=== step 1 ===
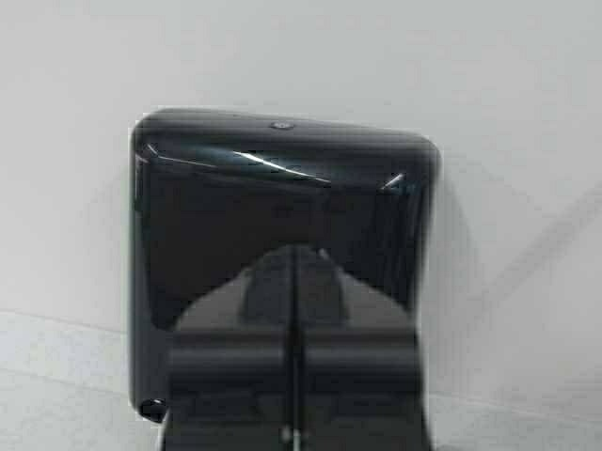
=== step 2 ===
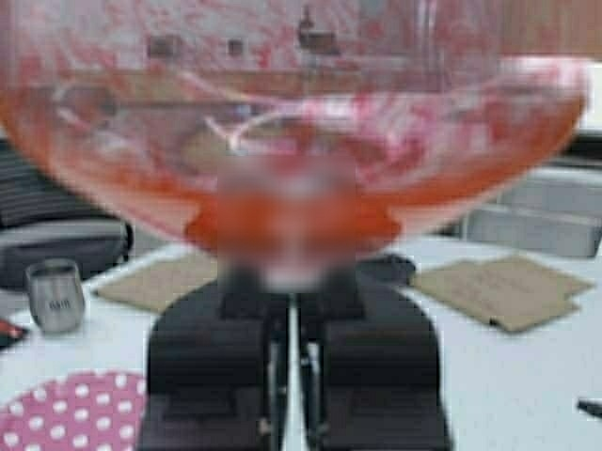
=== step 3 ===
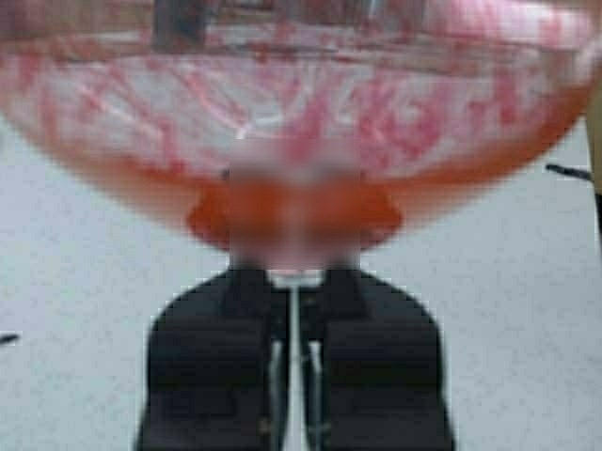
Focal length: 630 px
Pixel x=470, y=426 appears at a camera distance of 231 mm.
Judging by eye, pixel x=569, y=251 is 382 mm from the camera.
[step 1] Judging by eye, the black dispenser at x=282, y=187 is 580 mm from the camera.
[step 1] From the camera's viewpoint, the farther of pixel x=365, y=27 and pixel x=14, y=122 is pixel x=14, y=122.
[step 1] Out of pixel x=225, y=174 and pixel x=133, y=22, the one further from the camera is pixel x=133, y=22.
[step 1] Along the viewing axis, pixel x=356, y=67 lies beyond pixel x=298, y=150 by 92 mm.
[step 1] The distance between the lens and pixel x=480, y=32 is 645 mm.
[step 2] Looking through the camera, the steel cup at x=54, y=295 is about 960 mm away.
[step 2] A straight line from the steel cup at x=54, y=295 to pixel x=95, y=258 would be 1120 mm long.
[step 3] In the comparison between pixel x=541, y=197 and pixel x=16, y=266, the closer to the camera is pixel x=16, y=266.
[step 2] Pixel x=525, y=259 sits 1240 mm from the camera.
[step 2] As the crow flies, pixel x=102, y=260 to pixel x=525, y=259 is 1357 mm.
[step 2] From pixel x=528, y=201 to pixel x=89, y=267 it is 1370 mm.
